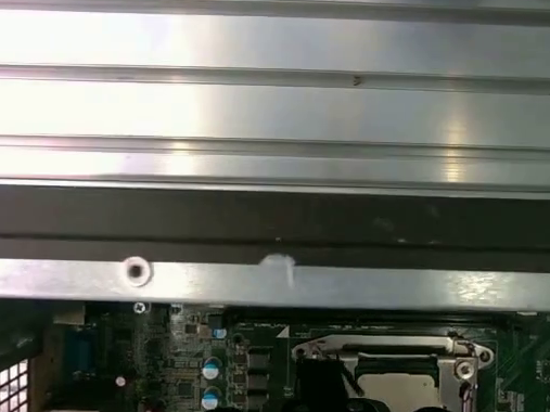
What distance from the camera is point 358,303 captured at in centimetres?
6.9

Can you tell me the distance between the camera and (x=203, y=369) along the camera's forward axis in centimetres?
20.9

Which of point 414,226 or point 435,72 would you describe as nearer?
point 414,226

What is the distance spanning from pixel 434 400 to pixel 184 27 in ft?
0.79

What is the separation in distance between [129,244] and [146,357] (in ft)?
0.56

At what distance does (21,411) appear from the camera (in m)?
0.18

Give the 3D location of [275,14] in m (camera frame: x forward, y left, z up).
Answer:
(0.247, 0.000, 0.109)

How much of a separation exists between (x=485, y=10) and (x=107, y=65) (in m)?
0.22

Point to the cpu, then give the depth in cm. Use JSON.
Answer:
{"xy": [396, 386], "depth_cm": 20.8}

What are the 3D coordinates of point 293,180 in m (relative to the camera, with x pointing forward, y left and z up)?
(0.248, -0.011, 0.015)

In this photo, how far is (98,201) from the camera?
7.0 cm

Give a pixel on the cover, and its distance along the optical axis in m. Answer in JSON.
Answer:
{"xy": [380, 347], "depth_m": 0.214}

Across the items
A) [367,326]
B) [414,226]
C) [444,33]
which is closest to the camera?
[414,226]

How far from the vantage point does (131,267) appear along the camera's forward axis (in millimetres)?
70

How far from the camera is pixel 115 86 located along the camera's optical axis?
0.25m

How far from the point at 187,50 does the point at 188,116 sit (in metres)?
0.04

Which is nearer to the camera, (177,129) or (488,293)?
(488,293)

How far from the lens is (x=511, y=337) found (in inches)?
8.46

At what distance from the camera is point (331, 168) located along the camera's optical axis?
24.9cm
